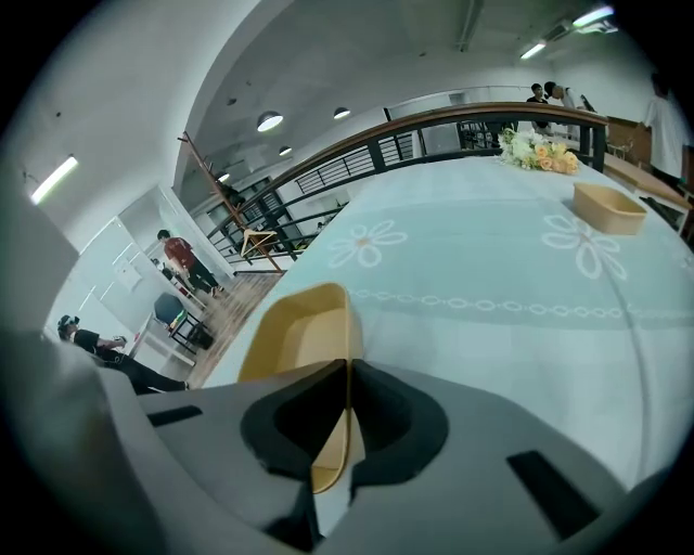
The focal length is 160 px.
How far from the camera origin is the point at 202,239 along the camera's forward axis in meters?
2.297

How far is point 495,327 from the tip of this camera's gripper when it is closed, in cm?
16.8

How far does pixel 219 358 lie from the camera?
1331 mm

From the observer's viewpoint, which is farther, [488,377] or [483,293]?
[483,293]

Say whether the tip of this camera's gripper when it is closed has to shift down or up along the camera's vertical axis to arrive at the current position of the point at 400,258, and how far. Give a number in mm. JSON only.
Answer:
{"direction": "up", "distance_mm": 88}

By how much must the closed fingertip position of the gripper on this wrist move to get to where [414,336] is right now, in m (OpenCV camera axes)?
(0.079, 0.015, 0.072)

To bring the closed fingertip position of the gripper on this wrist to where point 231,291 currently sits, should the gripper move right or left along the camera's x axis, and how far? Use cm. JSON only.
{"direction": "left", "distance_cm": 203.8}

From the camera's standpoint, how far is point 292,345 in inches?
7.17

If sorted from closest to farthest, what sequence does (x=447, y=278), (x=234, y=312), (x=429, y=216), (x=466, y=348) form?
(x=466, y=348), (x=447, y=278), (x=429, y=216), (x=234, y=312)

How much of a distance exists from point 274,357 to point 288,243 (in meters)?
1.800

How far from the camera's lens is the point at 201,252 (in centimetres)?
253.6

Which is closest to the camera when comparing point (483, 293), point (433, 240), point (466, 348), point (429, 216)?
point (466, 348)

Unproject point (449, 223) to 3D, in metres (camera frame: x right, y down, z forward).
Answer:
(0.200, -0.112, 0.303)

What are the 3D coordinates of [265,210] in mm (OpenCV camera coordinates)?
(-893, -690, 1500)

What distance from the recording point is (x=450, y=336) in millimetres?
161

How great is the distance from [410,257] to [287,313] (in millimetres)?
214

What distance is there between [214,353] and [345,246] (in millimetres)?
2054

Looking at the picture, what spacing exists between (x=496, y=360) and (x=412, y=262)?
0.184 m

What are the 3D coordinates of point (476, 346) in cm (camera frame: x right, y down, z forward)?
(13.0, 7.2, 14.2)

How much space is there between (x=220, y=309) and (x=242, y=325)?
96.9cm

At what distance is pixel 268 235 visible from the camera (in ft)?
4.090

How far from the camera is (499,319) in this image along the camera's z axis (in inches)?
5.81

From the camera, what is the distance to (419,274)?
0.793 ft

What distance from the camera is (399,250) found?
11.81 inches

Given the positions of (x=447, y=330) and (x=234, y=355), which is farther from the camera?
(x=234, y=355)

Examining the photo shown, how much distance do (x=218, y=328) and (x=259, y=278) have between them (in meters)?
0.926

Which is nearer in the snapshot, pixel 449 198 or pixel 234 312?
pixel 449 198
